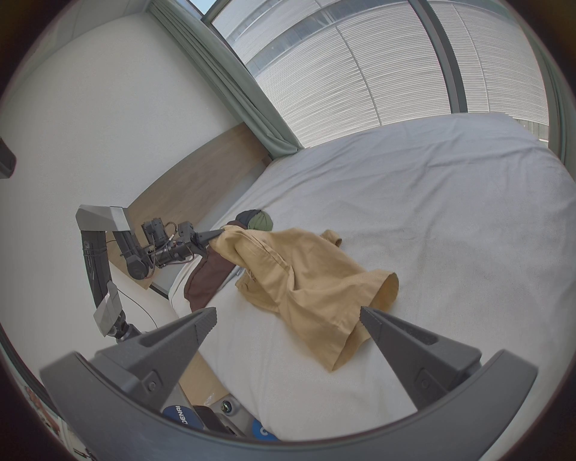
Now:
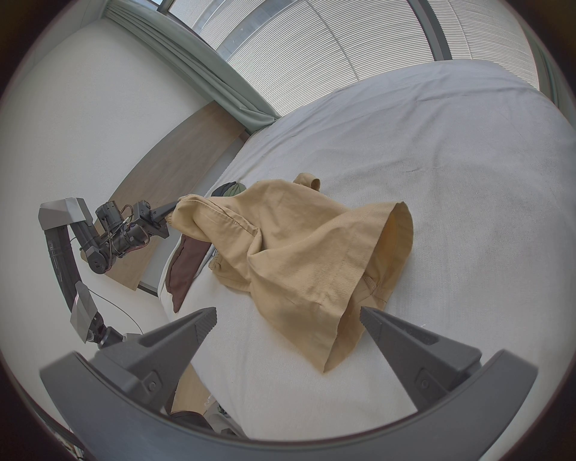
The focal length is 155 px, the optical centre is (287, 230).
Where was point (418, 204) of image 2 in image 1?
[407, 266]
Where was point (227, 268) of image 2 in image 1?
[257, 290]
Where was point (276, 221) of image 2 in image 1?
[306, 264]
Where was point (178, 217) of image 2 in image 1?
[223, 244]
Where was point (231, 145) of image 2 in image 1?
[254, 167]
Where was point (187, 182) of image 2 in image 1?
[210, 197]
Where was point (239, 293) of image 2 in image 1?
[266, 311]
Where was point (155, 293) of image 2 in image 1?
[165, 296]
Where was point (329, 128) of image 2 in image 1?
[349, 179]
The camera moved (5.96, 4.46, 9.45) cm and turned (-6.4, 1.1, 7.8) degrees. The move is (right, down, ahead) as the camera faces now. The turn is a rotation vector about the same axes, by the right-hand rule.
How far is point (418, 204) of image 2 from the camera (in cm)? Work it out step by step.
Match in image 1: (407, 266)
Lens distortion: too large to triangulate
Depth ~ 16.8 cm
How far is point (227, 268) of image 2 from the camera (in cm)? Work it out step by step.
Match in image 1: (257, 290)
Lens distortion: small
Corrected for the turn = (257, 290) rotated by (6.4, -1.1, -7.8) degrees = (262, 275)
Parallax in x = 262 - 227 = 35 px
Pixels from centre = 262 - 287 = -25 px
Depth = (focal length * move right - pixels from centre * move ahead) / parallax = (155 * 5.96 - (-25) * 9.45) / 35 = (923.8 - (-236.25)) / 35 = 1160.05 / 35 = 33.1 cm
